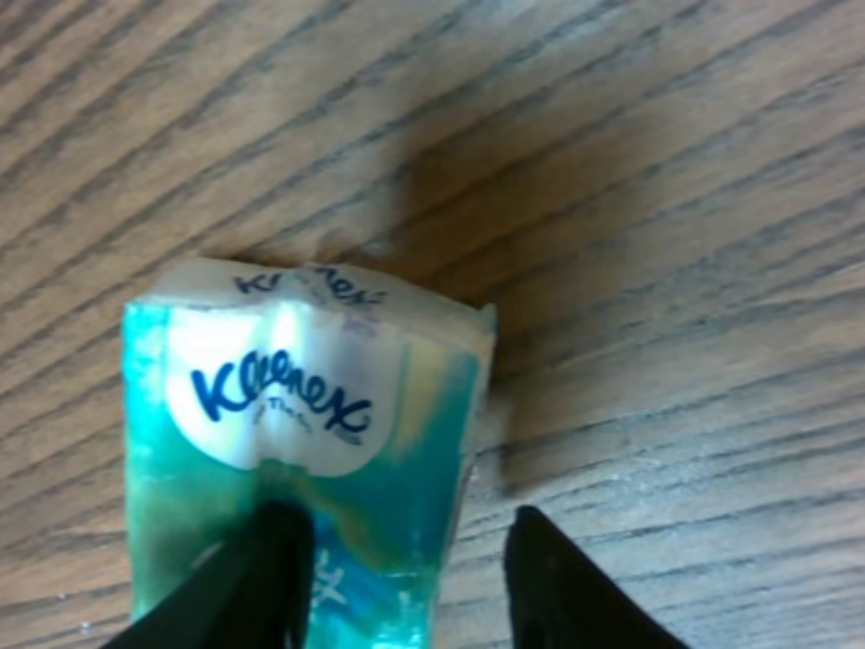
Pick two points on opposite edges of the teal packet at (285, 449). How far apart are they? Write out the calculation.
True size ≈ 5.0 cm
Edges: (126, 422), (462, 480)
Size in the image = √((462 − 126)² + (480 − 422)²) = 341 px
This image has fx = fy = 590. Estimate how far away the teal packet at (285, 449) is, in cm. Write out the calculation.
Distance from the camera = focal length × true size ÷ size in the image = 590 × 5.0 ÷ 341 = 8.7 cm
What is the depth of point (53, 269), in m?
0.103
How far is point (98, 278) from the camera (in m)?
0.102
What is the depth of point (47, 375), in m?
0.110
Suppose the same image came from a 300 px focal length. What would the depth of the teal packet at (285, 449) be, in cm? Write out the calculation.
Distance from the camera = focal length × true size ÷ size in the image = 300 × 5.0 ÷ 341 = 4.4 cm
